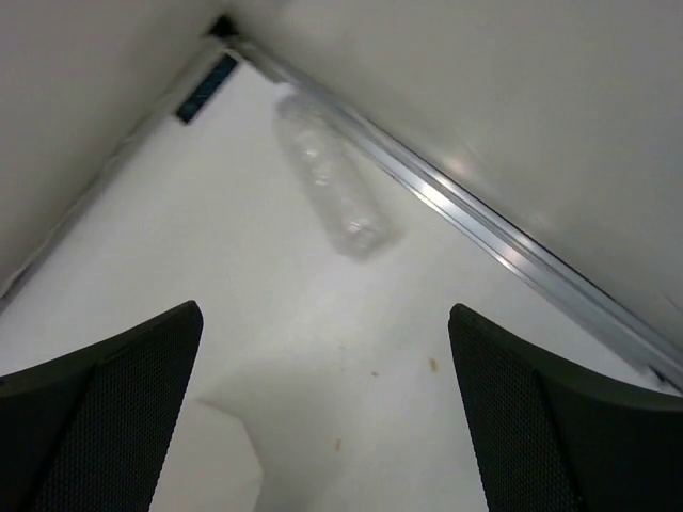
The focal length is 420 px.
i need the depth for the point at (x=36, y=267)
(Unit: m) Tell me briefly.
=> The point at (x=36, y=267) has a depth from the camera of 0.573 m.
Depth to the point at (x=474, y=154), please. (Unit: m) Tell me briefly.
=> The estimated depth of the point at (x=474, y=154) from the camera is 0.375 m.
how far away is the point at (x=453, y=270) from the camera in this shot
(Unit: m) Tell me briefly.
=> From where the picture was taken, the point at (x=453, y=270) is about 0.432 m away.
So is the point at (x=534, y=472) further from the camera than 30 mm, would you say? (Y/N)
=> Y.
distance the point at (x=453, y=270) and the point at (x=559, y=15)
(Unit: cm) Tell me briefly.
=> The real-world distance between the point at (x=453, y=270) and the point at (x=559, y=15) is approximately 27.6 cm.
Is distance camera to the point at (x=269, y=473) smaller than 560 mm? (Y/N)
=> Y.
